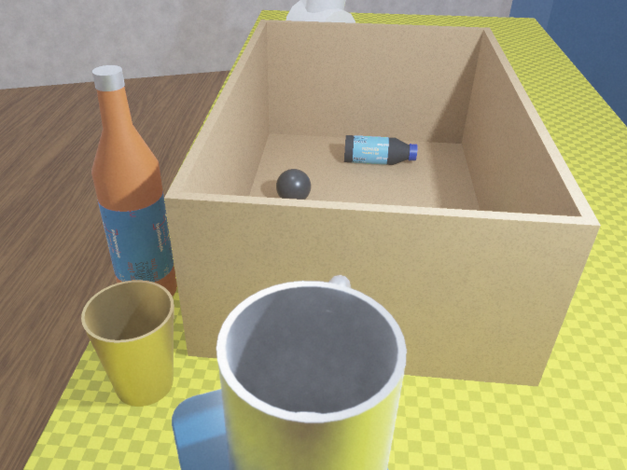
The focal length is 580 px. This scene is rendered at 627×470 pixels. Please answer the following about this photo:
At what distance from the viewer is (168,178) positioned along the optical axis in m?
2.27

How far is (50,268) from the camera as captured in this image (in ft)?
5.93

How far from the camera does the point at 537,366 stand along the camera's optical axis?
0.64 m

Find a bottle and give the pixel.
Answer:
(378, 150)

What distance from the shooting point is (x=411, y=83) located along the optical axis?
1067mm

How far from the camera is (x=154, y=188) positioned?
659mm

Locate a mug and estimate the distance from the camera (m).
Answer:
[310, 373], 0.288 m

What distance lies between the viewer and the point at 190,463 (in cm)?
28.4

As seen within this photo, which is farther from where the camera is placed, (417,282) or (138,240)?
(138,240)

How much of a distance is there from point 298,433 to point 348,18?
1122mm

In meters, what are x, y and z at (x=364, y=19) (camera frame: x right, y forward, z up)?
(0.159, 1.819, 0.677)

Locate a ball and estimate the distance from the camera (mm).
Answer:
(293, 185), 904 mm

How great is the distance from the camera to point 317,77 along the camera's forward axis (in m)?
1.07

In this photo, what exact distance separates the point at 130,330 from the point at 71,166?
1910mm

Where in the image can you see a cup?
(139, 357)

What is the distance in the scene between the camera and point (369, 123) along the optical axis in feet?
3.67

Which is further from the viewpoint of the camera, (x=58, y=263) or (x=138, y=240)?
(x=58, y=263)

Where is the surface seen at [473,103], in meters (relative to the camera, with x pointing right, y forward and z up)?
(0.285, 1.044, 0.234)

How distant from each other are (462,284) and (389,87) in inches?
23.27

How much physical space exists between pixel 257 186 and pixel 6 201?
5.032 feet
